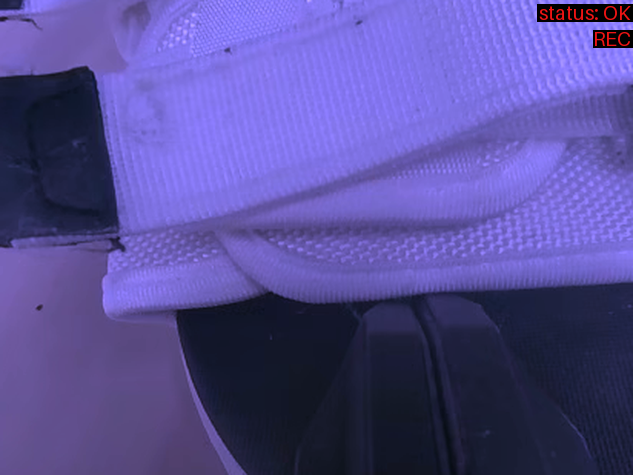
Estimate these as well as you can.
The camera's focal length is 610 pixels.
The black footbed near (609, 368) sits 8.7 cm from the camera.
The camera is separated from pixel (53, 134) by 9.1 cm.
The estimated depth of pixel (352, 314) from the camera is 10.1 cm.
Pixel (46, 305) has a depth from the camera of 16.6 cm.
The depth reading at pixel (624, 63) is 7.6 cm.
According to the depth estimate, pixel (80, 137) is 9.2 cm from the camera.
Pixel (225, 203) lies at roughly 9.3 cm from the camera.
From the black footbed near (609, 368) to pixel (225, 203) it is 6.3 cm.
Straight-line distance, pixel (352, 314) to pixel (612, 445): 4.5 cm.
